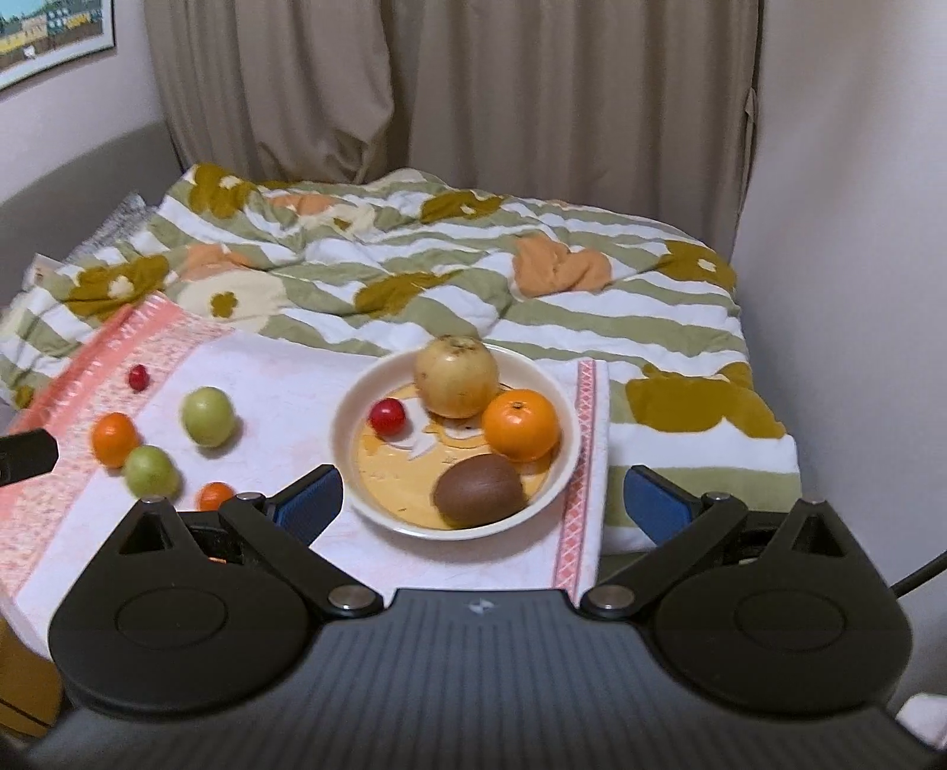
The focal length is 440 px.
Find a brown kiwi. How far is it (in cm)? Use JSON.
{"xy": [478, 490], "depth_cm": 28.6}
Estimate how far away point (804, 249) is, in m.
0.739
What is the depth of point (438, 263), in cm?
94.5
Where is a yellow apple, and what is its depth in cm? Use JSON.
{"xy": [456, 377], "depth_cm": 35.0}
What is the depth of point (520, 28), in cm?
102.5
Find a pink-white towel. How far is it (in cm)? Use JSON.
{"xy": [284, 385], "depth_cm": 41.9}
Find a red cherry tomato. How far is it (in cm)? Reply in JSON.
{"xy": [386, 416], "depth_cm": 35.5}
